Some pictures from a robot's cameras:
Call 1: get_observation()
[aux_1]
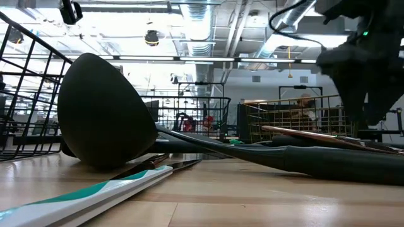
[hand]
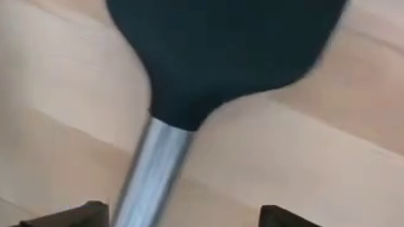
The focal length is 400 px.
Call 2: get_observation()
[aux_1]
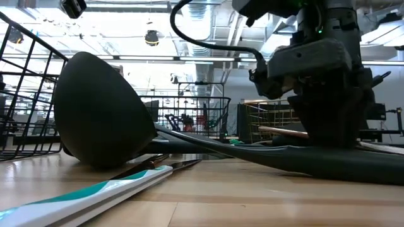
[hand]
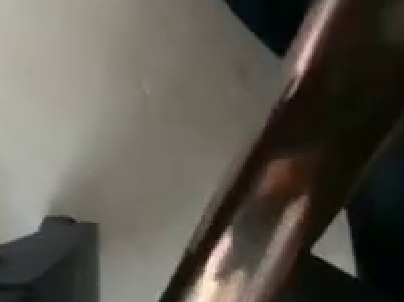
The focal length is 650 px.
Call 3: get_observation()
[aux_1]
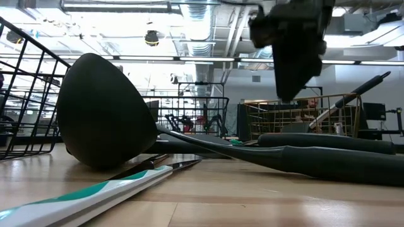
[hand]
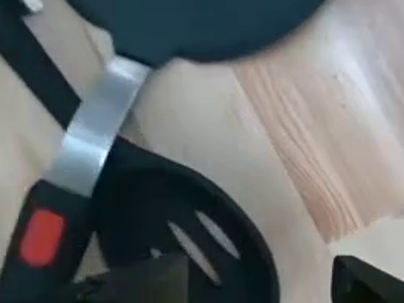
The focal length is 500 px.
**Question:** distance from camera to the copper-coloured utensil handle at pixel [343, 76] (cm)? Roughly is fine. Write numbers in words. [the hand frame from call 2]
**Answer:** seven centimetres

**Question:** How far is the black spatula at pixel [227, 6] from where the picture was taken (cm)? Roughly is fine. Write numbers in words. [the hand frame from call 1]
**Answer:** thirteen centimetres

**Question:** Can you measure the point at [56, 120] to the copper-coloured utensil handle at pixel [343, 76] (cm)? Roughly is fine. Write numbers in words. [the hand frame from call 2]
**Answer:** four centimetres

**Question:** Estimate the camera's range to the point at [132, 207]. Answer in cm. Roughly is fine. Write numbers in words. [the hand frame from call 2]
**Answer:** ten centimetres

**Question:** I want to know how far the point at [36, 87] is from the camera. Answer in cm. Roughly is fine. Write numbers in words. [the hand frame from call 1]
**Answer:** fifteen centimetres

